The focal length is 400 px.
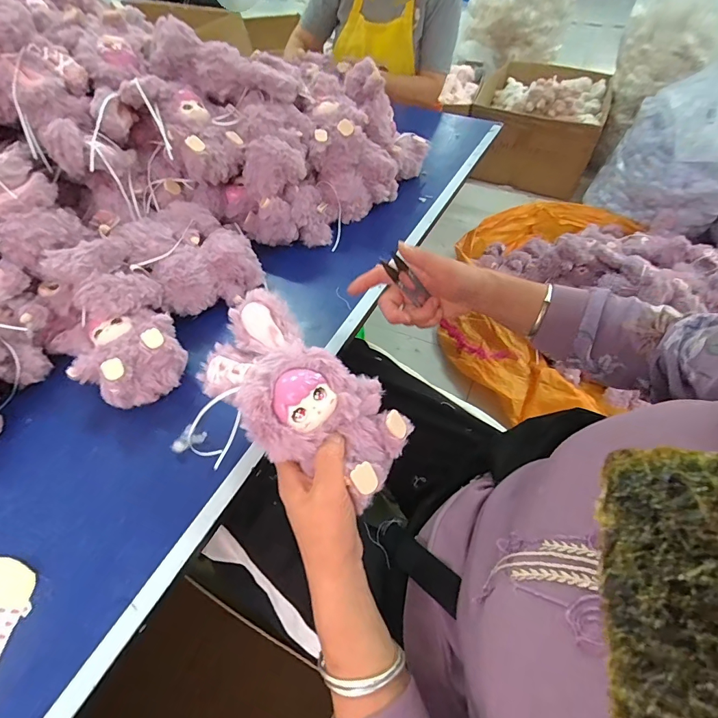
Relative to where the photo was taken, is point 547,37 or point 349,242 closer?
point 349,242

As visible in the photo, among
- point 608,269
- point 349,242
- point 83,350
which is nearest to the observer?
point 83,350

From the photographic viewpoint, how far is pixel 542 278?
3.943 feet

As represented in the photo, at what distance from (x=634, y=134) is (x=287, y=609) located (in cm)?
165.4

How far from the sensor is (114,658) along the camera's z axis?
0.330 m

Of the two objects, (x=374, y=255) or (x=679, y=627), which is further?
(x=374, y=255)

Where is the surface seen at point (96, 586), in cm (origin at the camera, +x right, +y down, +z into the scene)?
(-23.9, 20.7, 36.5)

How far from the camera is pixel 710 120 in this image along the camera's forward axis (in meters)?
1.116

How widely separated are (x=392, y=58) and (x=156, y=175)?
2.625 feet

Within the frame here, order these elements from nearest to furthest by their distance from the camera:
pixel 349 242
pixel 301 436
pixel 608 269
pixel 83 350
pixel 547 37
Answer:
1. pixel 301 436
2. pixel 83 350
3. pixel 349 242
4. pixel 608 269
5. pixel 547 37

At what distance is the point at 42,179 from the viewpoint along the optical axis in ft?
1.642

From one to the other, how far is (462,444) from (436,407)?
0.064 meters

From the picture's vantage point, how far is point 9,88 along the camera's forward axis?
0.506 metres

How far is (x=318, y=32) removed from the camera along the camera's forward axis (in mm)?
1097

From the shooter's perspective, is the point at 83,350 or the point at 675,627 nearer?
the point at 675,627

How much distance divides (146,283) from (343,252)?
0.950 feet

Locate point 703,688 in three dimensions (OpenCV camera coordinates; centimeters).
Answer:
(6.0, 5.7, 7.0)

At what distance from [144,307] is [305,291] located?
0.221 meters

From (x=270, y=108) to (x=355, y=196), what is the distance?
0.570 ft

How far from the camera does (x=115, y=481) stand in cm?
41.9

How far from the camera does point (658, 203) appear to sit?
4.189 ft

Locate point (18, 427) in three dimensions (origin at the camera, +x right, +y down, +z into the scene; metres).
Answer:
(-0.390, 0.079, 0.458)

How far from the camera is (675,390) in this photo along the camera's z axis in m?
0.386
